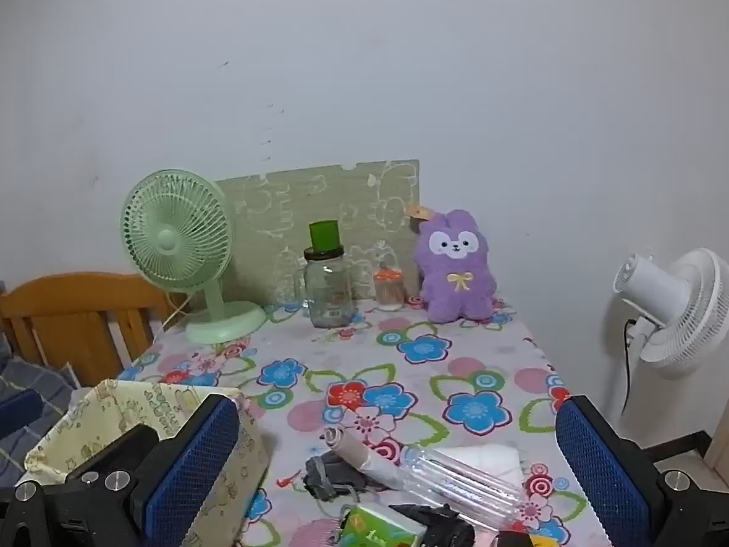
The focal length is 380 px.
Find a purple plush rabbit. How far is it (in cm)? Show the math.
Pixel: (450, 252)
Edges: (422, 273), (487, 262)
Span in pixels = √((487 - 422)² + (273 - 262)²) = 66 px
Physical span ≈ 12.1 cm
Depth = focal length · physical span / span in pixels = 380 · 12.1 / 66 = 69.7 cm
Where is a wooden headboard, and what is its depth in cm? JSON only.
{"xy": [86, 296], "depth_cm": 77.7}
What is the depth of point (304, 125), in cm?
70.3
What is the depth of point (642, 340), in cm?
68.4
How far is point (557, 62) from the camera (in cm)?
65.0
